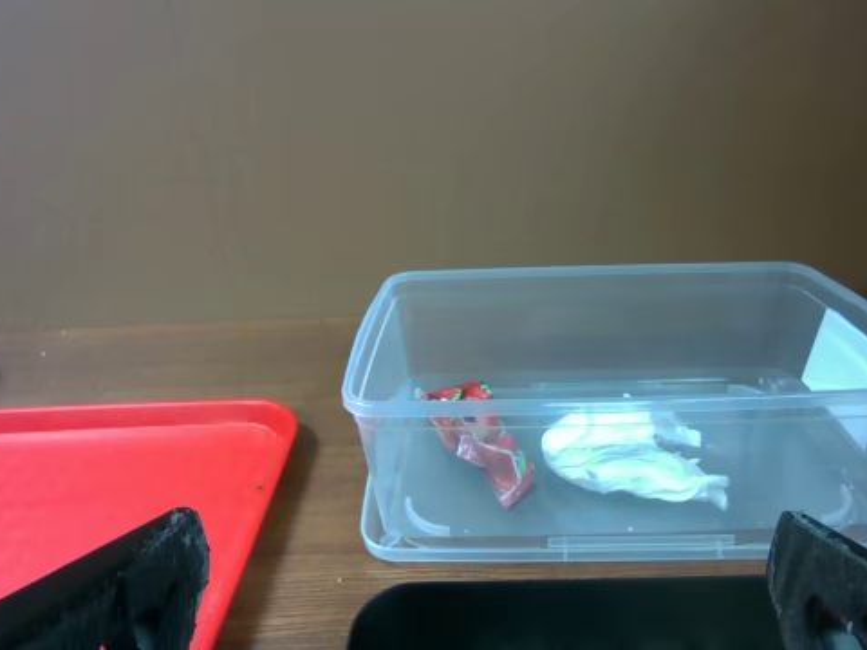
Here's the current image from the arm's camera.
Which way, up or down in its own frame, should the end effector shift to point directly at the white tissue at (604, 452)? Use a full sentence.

For pointing at the white tissue at (604, 452), the required vertical shift in the end effector's frame is down.

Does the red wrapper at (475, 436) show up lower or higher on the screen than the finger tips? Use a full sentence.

The red wrapper at (475, 436) is higher in the photo.

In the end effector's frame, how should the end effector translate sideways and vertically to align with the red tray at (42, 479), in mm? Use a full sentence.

To center the red tray at (42, 479) on the tool axis, the gripper moves 306 mm to the left and 191 mm down.

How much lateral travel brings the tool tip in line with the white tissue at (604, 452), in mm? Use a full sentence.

The off-center distance of the white tissue at (604, 452) from the gripper centerline is 60 mm to the right.

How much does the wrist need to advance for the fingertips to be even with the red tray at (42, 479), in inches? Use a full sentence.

Along the gripper's pointing direction, the red tray at (42, 479) lies ahead of the fingertips by 9.6 in.

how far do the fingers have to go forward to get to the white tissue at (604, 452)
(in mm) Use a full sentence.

The along-axis distance from the fingertips to the white tissue at (604, 452) works out to 179 mm.

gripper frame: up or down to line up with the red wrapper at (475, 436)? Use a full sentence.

In the gripper's own frame, pointing straight at the red wrapper at (475, 436) requires the gripper to move down.

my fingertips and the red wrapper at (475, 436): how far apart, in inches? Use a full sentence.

The separation between the fingertips and the red wrapper at (475, 436) measures 7.9 in.

